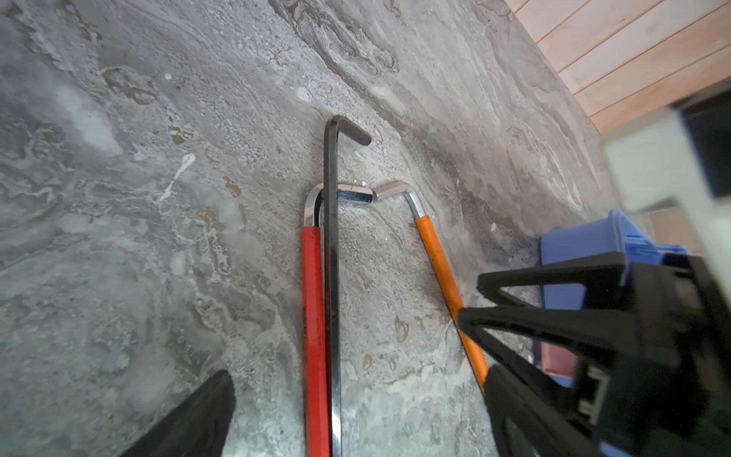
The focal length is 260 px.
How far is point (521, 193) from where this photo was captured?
313 mm

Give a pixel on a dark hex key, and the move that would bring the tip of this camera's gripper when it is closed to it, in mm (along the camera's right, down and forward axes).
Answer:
[331, 237], offset (-16, -50, 61)

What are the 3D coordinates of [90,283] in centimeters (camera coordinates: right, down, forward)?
(-11.3, 1.9, 10.8)

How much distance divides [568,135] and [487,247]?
34.3cm

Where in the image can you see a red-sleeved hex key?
(312, 316)

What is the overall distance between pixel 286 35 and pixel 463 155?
0.618 feet

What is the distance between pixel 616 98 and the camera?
513mm

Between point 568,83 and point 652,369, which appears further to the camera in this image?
point 568,83

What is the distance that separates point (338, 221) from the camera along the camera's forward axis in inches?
6.31

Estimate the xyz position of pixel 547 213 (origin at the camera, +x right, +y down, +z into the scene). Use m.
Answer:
(0.250, -0.027, 0.340)

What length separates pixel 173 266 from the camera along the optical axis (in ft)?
0.404

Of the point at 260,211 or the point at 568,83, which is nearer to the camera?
the point at 260,211

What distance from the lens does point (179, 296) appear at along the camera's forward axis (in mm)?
122

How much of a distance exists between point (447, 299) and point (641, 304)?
11.2 cm

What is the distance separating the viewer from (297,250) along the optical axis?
0.156m

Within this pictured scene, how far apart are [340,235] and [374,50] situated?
16.3 cm

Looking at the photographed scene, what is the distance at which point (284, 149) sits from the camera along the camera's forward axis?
164 millimetres

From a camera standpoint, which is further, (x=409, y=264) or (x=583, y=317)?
(x=409, y=264)

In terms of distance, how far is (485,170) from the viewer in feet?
0.923
